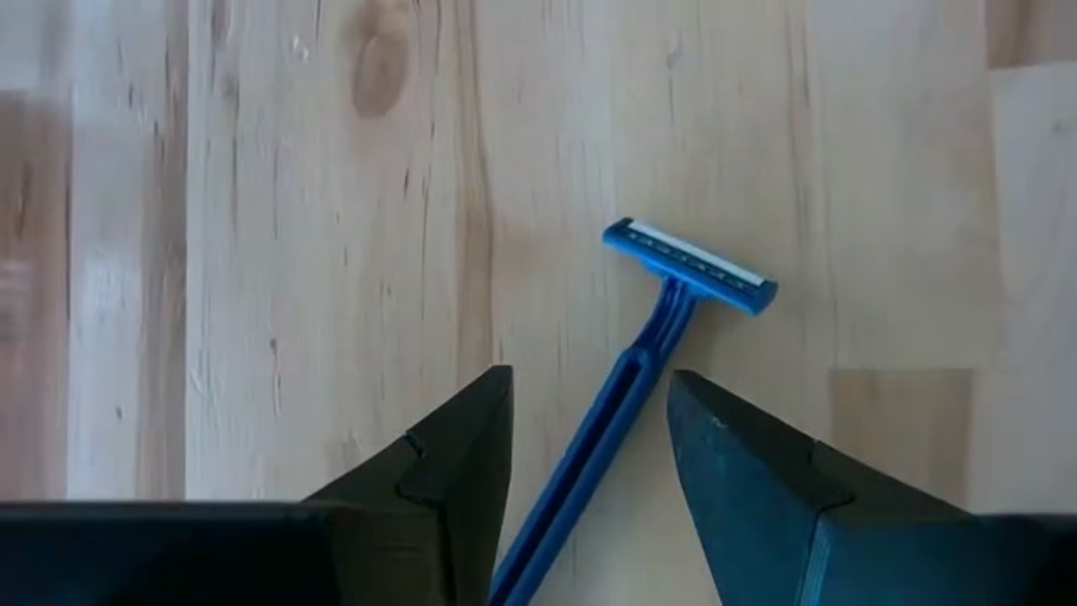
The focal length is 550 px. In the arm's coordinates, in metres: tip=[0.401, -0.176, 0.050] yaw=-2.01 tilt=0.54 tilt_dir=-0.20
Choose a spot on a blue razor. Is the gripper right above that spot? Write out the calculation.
Blue razor: pixel (700, 276)
Spot straight below the gripper: (598, 402)
Offset right in the picture ≈ 0.023 m
Offset up in the picture ≈ 0.028 m
Picture right, in the arm's axes = (cos(yaw), sin(yaw)) = (cos(-2.01), sin(-2.01)) = (-0.425, -0.905)
Picture up, in the arm's axes = (-sin(yaw), cos(yaw)) = (0.905, -0.425)
Move = offset right · picture right + offset up · picture up = 0.023 · (-0.425, -0.905) + 0.028 · (0.905, -0.425) = (0.016, -0.033) m
Goal = tip + move = (0.401, -0.176) + (0.016, -0.033) = (0.417, -0.209) m
Distance to move = √(0.016² + (-0.033)²) = 0.037 m
Lined up (within 0.02 m)? 0.037 ≥ 0.02, so no
